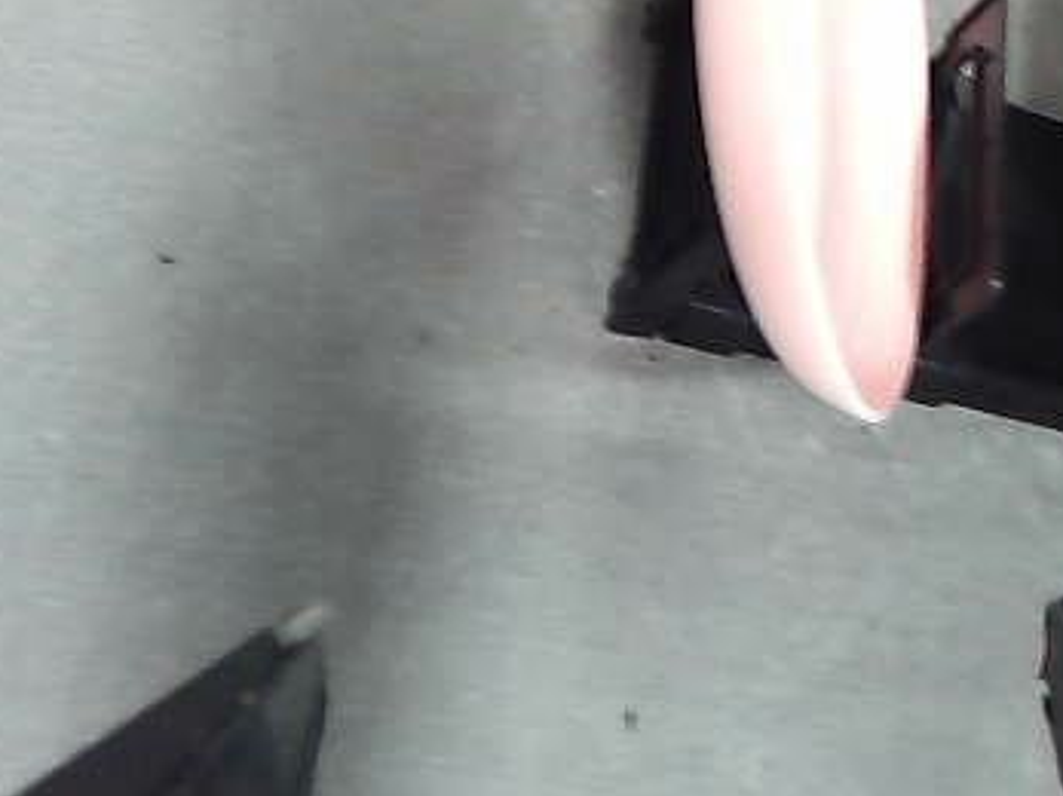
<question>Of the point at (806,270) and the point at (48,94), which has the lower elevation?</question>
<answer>the point at (48,94)</answer>
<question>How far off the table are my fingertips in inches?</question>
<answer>10.5 inches</answer>
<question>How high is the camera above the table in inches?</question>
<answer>15.1 inches</answer>
